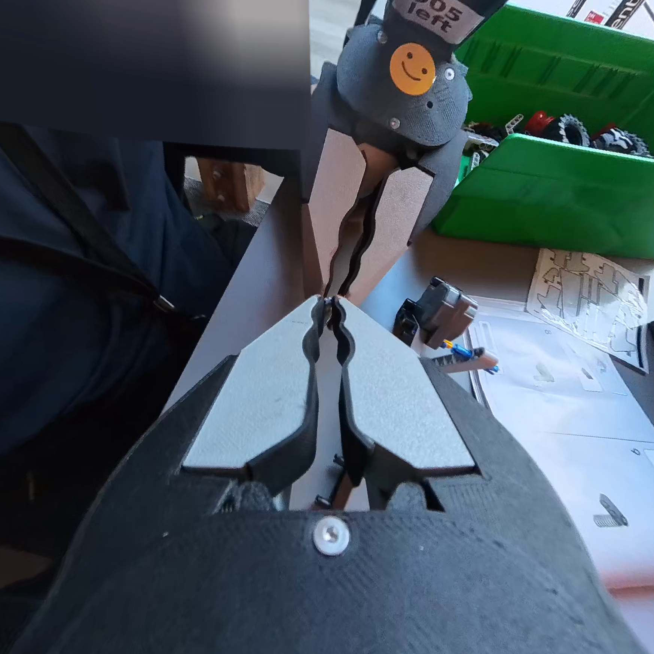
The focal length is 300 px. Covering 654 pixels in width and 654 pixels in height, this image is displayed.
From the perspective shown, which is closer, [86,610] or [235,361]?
[86,610]

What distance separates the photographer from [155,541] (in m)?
0.052

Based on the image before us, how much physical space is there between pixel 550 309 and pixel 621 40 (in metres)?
0.293

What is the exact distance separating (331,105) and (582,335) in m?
0.270

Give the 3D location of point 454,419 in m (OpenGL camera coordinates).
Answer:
(0.032, -0.023, -0.075)

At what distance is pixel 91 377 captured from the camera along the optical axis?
0.211 m

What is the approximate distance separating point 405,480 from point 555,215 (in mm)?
287

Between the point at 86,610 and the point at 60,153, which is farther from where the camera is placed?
the point at 60,153

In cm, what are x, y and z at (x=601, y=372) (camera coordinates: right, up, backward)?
(22.0, -3.7, -24.0)

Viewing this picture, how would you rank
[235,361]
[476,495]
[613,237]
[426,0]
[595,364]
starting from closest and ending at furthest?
1. [476,495]
2. [235,361]
3. [426,0]
4. [595,364]
5. [613,237]

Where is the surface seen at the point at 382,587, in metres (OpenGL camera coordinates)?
(0.008, -0.038, -0.044)

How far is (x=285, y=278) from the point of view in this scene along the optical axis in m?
0.237

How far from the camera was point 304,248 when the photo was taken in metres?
0.167

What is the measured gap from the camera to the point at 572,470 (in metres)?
0.184

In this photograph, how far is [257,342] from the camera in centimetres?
10.2

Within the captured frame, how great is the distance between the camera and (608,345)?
10.16 inches

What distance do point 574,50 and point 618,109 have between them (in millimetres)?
109

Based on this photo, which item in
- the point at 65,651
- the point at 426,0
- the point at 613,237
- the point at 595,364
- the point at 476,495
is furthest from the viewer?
the point at 613,237

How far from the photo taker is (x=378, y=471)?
0.227 feet

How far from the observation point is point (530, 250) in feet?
0.973

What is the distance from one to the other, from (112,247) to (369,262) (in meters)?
0.172

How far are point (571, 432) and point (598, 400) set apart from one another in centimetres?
4.5
